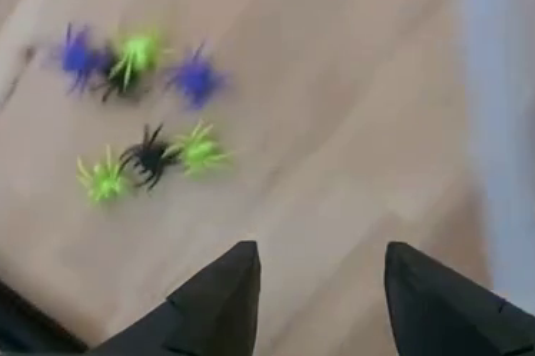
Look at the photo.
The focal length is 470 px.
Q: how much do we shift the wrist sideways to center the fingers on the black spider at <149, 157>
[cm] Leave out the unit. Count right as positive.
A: -8.2
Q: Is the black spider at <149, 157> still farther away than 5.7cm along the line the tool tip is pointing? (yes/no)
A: Yes.
